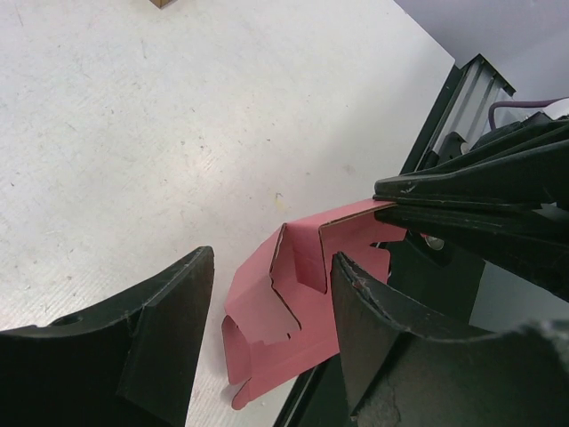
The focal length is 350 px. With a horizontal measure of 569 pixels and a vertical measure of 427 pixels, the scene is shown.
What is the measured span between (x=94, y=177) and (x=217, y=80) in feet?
0.52

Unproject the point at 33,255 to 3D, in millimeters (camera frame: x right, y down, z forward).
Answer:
(-178, 27, 247)

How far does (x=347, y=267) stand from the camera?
0.12m

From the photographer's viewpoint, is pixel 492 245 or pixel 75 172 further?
pixel 75 172

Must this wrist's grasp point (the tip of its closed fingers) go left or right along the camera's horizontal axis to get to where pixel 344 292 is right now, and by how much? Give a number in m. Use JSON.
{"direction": "right", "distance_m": 0.025}

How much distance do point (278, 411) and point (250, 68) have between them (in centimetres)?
33.9

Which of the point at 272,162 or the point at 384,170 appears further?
the point at 384,170

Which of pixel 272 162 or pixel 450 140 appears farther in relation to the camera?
pixel 450 140

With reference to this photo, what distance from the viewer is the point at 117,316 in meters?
0.08

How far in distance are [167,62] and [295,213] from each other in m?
0.20

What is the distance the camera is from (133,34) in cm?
33.8

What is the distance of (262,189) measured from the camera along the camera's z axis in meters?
0.34

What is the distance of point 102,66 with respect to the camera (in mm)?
314

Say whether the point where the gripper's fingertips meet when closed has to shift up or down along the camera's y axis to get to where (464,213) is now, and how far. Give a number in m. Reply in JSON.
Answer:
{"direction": "up", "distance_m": 0.018}

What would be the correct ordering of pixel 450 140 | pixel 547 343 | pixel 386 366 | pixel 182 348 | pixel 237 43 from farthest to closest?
pixel 450 140 → pixel 237 43 → pixel 182 348 → pixel 386 366 → pixel 547 343

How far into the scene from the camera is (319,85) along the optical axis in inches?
16.51

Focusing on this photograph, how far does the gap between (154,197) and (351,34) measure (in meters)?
0.36

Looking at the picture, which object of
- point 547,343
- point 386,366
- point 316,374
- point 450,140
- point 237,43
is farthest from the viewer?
point 450,140

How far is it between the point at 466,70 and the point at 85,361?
684mm

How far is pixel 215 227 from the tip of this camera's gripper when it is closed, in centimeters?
17.0

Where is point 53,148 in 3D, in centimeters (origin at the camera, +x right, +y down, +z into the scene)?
(-18.2, -5.5, 27.6)

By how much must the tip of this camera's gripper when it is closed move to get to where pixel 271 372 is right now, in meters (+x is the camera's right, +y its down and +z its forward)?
(-0.003, 0.101, 0.116)

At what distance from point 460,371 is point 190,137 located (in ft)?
1.04

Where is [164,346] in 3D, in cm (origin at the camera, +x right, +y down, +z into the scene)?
(-3.1, 3.4, 9.2)

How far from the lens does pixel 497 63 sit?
1.924ft

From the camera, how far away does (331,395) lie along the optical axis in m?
0.30

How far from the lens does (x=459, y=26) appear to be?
0.57 m
